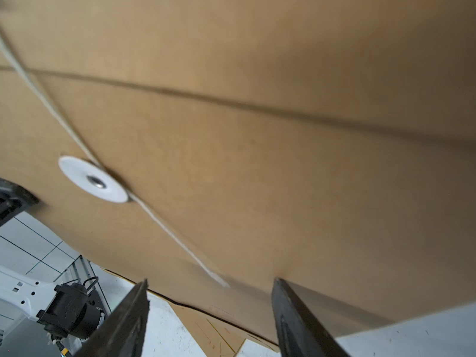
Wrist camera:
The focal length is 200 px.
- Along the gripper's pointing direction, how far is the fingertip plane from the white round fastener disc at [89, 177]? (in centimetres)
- 1.1 cm
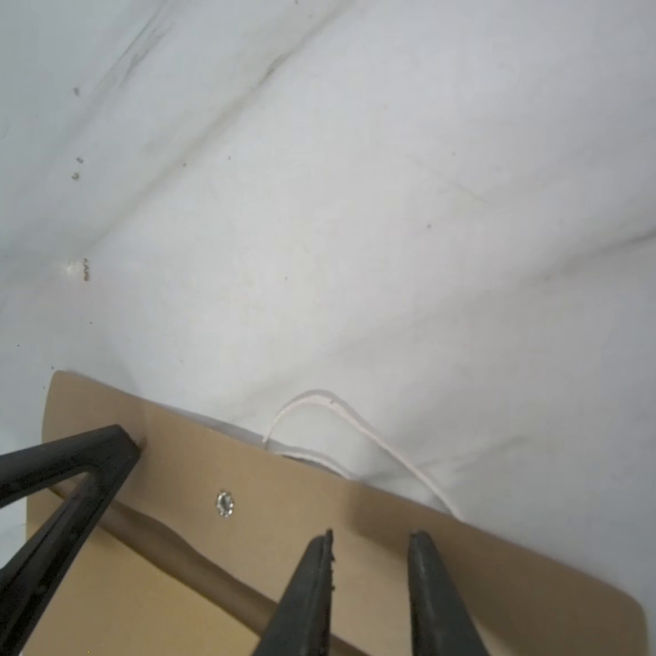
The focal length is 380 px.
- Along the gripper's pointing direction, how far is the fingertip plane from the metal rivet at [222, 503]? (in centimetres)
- 3.1 cm
